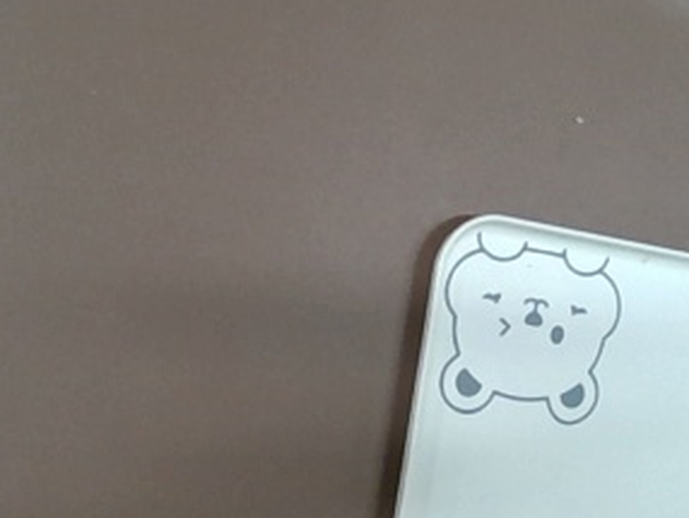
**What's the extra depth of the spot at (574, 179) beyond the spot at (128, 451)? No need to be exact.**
About 85 mm.

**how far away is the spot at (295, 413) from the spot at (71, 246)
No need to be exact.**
About 143 mm.

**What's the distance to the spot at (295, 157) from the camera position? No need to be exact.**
About 491 mm.

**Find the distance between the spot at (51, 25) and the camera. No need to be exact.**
About 450 mm.

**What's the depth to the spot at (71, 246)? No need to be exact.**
About 453 mm.

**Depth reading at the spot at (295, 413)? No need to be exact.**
About 491 mm.

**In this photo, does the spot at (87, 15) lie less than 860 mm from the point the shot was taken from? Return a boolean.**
True

